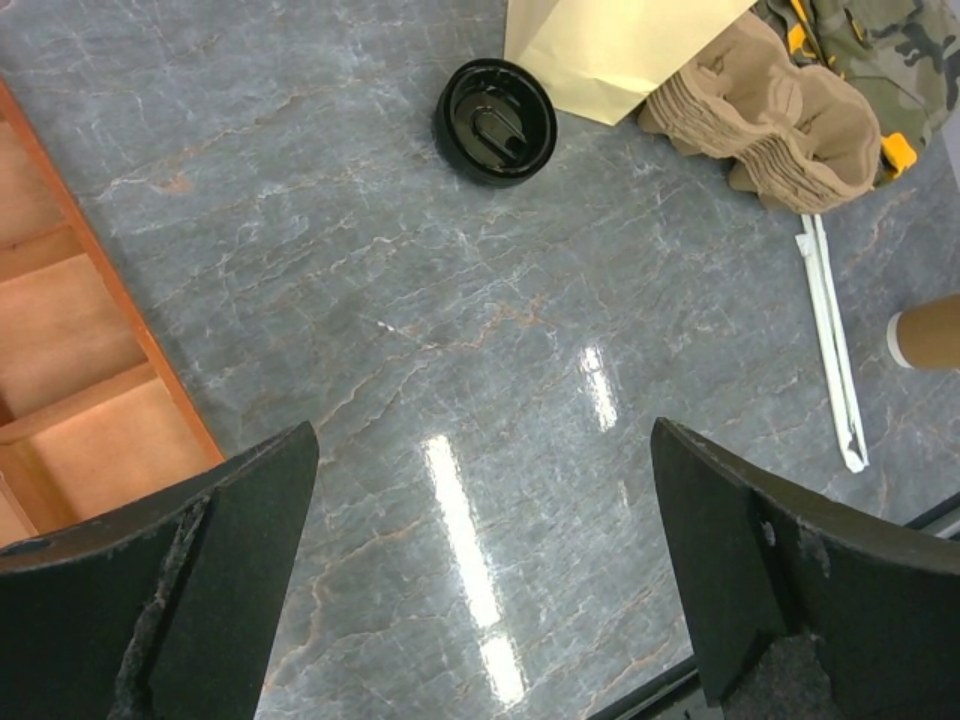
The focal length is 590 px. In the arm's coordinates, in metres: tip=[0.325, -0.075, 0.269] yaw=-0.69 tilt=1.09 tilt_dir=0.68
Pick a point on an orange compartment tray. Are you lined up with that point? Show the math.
Orange compartment tray: at (75, 375)
Spot straight below the gripper: (341, 454)
Gap right in the image ~ -0.153 m
Gap up in the image ~ 0.042 m
Image right, in the arm's axes = (cos(yaw), sin(yaw)) = (cos(-0.69), sin(-0.69)) = (0.771, -0.637)
Image up, in the arm's axes = (-sin(yaw), cos(yaw)) = (0.637, 0.771)
Move = gap right * image right + gap up * image up = -0.153 * (0.771, -0.637) + 0.042 * (0.637, 0.771) = (-0.091, 0.130) m
New position = tip + move = (0.325, -0.075) + (-0.091, 0.130) = (0.234, 0.055) m
Length of the move = sqrt((-0.091)**2 + 0.130**2) = 0.159 m
Lined up (within 0.02 m)? 0.159 >= 0.02, so no
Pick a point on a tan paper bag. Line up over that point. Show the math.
Tan paper bag: at (615, 45)
Spot straight below the gripper: (341, 454)
Gap right in the image ~ 0.163 m
Gap up in the image ~ 0.282 m
Image right, in the arm's axes = (cos(yaw), sin(yaw)) = (cos(-0.69), sin(-0.69)) = (0.771, -0.637)
Image up, in the arm's axes = (-sin(yaw), cos(yaw)) = (0.637, 0.771)
Move = gap right * image right + gap up * image up = 0.163 * (0.771, -0.637) + 0.282 * (0.637, 0.771) = (0.305, 0.114) m
New position = tip + move = (0.325, -0.075) + (0.305, 0.114) = (0.630, 0.039) m
Length of the move = sqrt(0.305**2 + 0.114**2) = 0.326 m
Lined up before moving (within 0.02 m)? 0.326 >= 0.02, so no
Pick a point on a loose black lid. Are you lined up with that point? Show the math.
Loose black lid: at (497, 122)
Spot straight below the gripper: (341, 454)
Gap right in the image ~ 0.099 m
Gap up in the image ~ 0.246 m
Image right, in the arm's axes = (cos(yaw), sin(yaw)) = (cos(-0.69), sin(-0.69)) = (0.771, -0.637)
Image up, in the arm's axes = (-sin(yaw), cos(yaw)) = (0.637, 0.771)
Move = gap right * image right + gap up * image up = 0.099 * (0.771, -0.637) + 0.246 * (0.637, 0.771) = (0.233, 0.127) m
New position = tip + move = (0.325, -0.075) + (0.233, 0.127) = (0.558, 0.052) m
Length of the move = sqrt(0.233**2 + 0.127**2) = 0.265 m
Lined up (within 0.02 m)? 0.265 >= 0.02, so no
